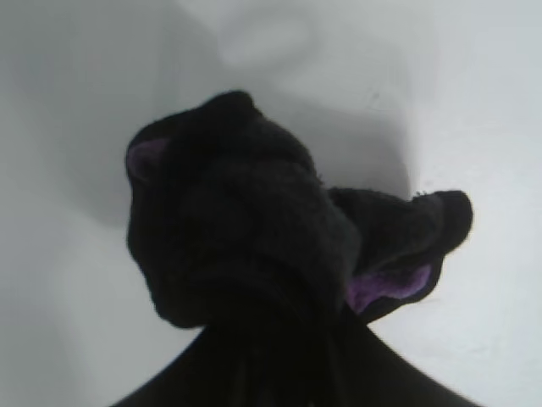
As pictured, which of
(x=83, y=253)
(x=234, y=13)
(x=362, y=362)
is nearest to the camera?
(x=362, y=362)

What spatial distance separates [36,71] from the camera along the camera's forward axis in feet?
0.54

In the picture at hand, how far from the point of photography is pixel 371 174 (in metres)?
0.17

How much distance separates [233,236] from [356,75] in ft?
0.32

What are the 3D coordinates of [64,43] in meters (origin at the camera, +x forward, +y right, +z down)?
(0.163, -0.078, -0.056)

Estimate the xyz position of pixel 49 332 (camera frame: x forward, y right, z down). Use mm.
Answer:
(194, -99, 62)

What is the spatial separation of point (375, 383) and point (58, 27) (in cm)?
16.2

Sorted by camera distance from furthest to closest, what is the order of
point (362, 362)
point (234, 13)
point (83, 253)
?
point (83, 253)
point (234, 13)
point (362, 362)

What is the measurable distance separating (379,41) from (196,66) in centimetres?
6.7

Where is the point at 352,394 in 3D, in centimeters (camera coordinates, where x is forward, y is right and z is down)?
(6.5, 1.2, 3.0)

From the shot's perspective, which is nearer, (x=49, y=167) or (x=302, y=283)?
(x=302, y=283)

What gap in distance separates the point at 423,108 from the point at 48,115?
142mm

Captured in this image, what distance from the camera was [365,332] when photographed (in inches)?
3.41

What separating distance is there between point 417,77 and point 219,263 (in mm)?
111

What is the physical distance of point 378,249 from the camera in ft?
0.36

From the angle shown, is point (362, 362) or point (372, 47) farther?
point (372, 47)

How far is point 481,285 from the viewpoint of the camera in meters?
0.17

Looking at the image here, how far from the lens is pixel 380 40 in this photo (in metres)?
0.16

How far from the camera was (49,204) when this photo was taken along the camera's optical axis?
0.18 meters

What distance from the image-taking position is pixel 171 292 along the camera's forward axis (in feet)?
0.28

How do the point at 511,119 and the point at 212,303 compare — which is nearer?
the point at 212,303

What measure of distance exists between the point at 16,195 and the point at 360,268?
0.14 metres

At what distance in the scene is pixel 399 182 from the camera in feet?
0.55
